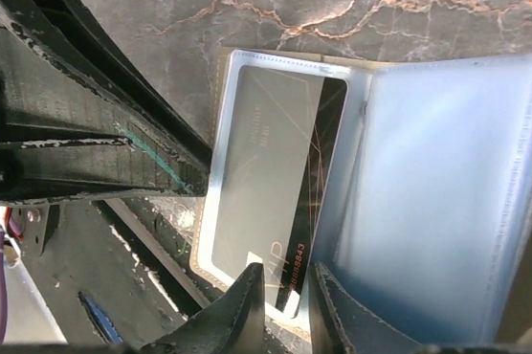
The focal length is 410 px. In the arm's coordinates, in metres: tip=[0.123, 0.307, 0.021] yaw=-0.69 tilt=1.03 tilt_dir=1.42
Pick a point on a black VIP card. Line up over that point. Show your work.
Black VIP card: at (287, 109)
Spot straight below the gripper: (287, 270)
Gap right in the picture ≈ 0.001 m
Gap up in the picture ≈ 0.057 m
Picture right, in the arm's axes = (cos(yaw), sin(yaw)) = (cos(-0.69), sin(-0.69)) = (0.771, -0.637)
Picture up, in the arm's axes = (-sin(yaw), cos(yaw)) = (0.637, 0.771)
Move = gap right × picture right + gap up × picture up = 0.001 × (0.771, -0.637) + 0.057 × (0.637, 0.771) = (0.037, 0.043) m
New position = tip + move = (0.123, 0.307) + (0.037, 0.043) = (0.160, 0.350) m
Length of the move = √(0.037² + 0.043²) = 0.057 m
Already lined up (within 0.02 m)? 0.057 ≥ 0.02, so no
